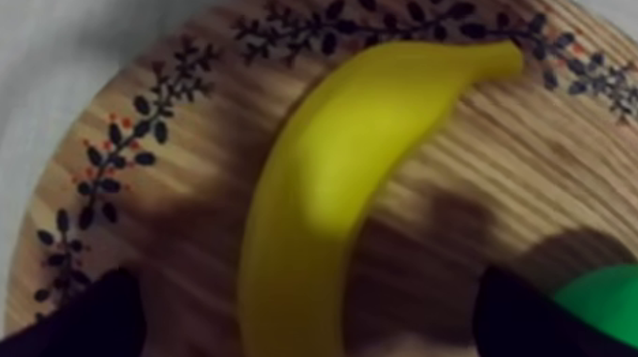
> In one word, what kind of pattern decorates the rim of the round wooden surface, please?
Floral
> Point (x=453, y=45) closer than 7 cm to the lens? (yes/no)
no
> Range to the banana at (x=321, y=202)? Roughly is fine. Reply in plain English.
14 cm or so.
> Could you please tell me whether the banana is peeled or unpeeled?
The banana is unpeeled.
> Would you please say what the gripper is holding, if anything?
The gripper does not appear to be holding anything.
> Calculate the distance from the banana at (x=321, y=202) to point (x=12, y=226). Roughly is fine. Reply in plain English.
roughly 13 cm
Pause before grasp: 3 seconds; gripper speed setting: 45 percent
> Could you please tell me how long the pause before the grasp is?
The pause before the grasp is 3 seconds.
